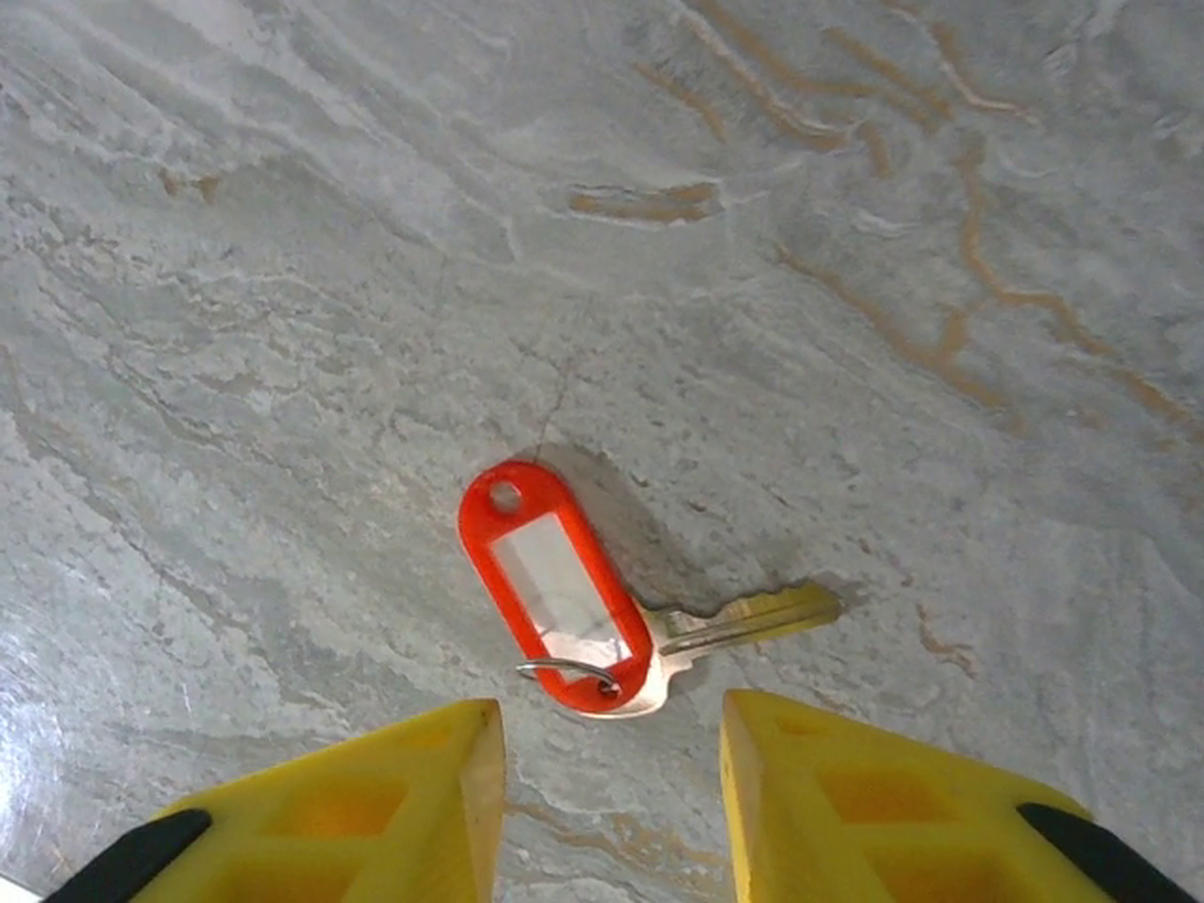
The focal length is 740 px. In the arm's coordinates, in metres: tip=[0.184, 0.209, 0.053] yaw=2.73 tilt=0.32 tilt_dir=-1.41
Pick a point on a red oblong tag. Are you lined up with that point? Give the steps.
Red oblong tag: at (533, 546)
Going straight down, the gripper lands at: (649, 612)
Gap right in the image ≈ -0.021 m
Gap up in the image ≈ 0.011 m
Image right, in the arm's axes = (cos(yaw), sin(yaw)) = (cos(2.73), sin(2.73)) = (-0.916, 0.400)
Image up, in the arm's axes = (-sin(yaw), cos(yaw)) = (-0.400, -0.916)
Move = gap right × image right + gap up × image up = -0.021 × (-0.916, 0.400) + 0.011 × (-0.400, -0.916) = (0.015, -0.018) m
New position = tip + move = (0.184, 0.209) + (0.015, -0.018) = (0.199, 0.191) m
Length of the move = √(0.015² + (-0.018)²) = 0.023 m
Lined up (within 0.02 m)? 0.023 ≥ 0.02, so no
